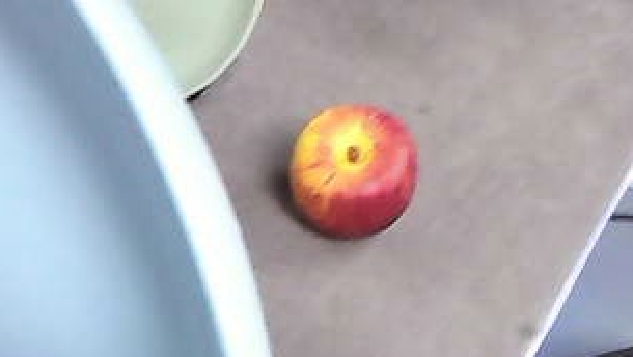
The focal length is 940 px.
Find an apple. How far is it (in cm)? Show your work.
Position in the image: (358, 158)
Edge pixels: (352, 104), (352, 237)
Size in the image = 237 - 104 = 133 px
Physical size ≈ 7.3 cm
Depth = focal length · physical size / size in the image = 940 · 7.3 / 133 = 51.6 cm
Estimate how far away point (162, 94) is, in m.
0.106
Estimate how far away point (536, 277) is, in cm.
54.5
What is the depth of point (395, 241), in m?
0.554
